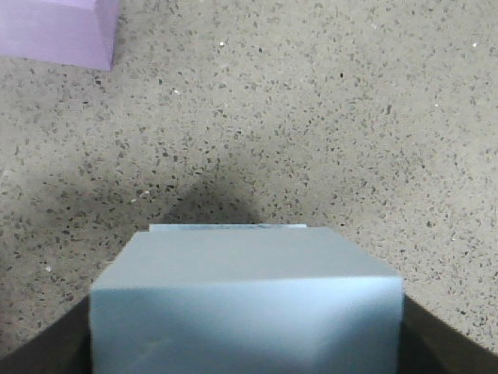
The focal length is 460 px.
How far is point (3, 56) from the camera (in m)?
0.219
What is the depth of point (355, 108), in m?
0.251
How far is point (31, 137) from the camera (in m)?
0.218
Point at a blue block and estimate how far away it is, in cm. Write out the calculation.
Position in the image: (240, 339)
Endpoints: (92, 340), (397, 340)
Size in the image = 397 - 92 = 305 px
Actual size ≈ 6.0 cm
Depth = focal length × actual size / size in the image = 460 × 6.0 / 305 = 9.0 cm
